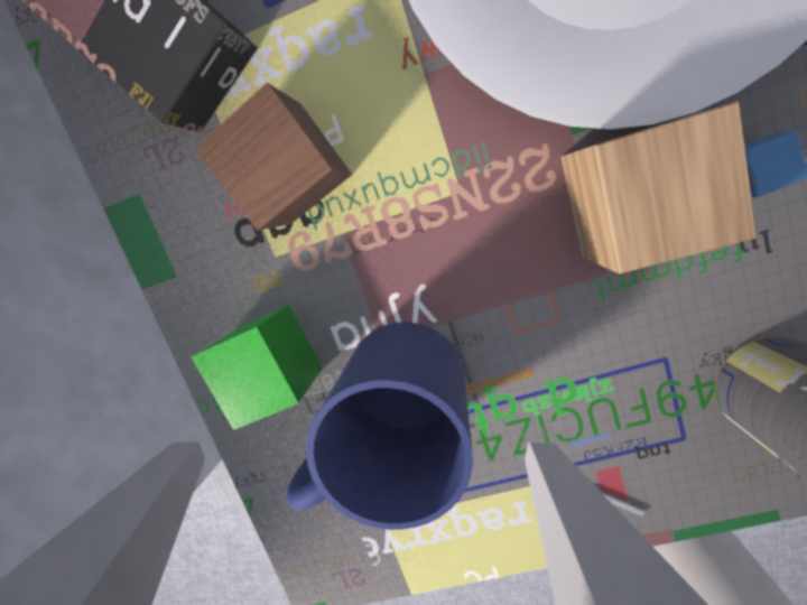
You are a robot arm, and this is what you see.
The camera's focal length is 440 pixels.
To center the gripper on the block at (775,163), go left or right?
right
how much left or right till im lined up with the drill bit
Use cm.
right: 13.7 cm
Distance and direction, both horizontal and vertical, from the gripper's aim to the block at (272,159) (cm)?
left: 5.0 cm; up: 2.9 cm
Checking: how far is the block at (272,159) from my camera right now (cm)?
19.1 cm
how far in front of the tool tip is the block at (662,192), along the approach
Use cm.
10.8 cm
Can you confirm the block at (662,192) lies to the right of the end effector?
yes
